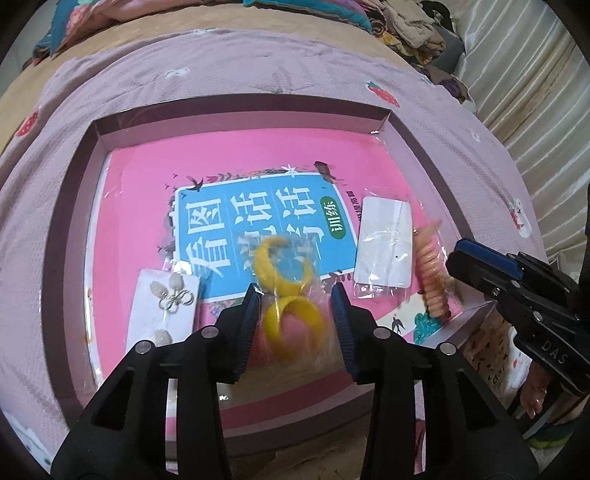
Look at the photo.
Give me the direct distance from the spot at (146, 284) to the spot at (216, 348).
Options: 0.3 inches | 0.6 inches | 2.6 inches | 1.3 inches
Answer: 2.6 inches
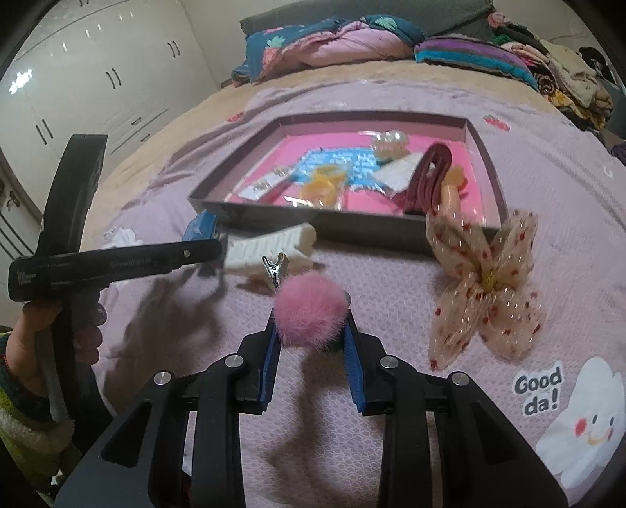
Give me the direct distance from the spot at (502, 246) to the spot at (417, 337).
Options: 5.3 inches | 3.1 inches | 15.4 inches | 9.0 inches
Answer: 3.1 inches
